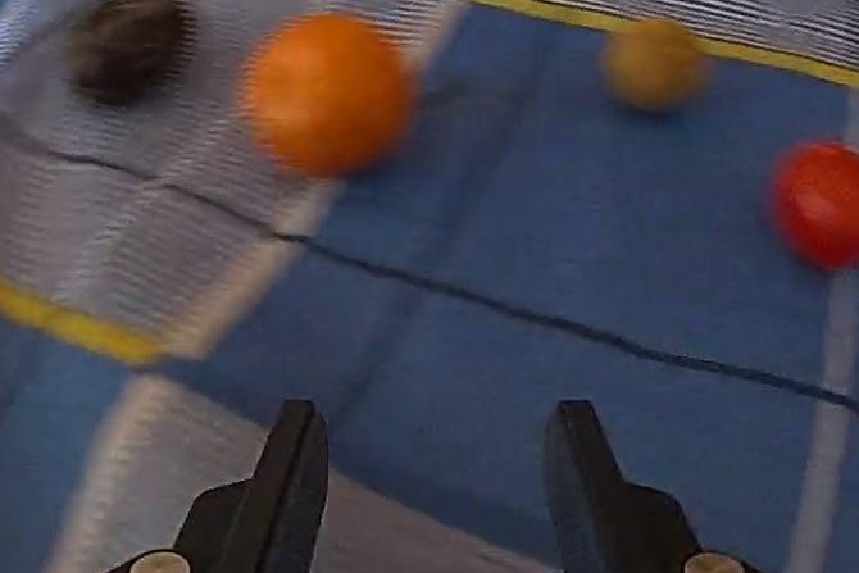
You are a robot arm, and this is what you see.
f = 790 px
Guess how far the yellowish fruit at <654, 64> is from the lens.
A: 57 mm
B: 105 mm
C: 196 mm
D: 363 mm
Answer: C
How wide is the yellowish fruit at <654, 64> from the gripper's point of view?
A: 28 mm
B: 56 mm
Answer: A
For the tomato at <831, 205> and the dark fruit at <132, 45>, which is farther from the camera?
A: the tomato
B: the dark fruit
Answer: B
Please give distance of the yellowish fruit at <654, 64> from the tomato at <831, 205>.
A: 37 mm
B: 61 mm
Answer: B
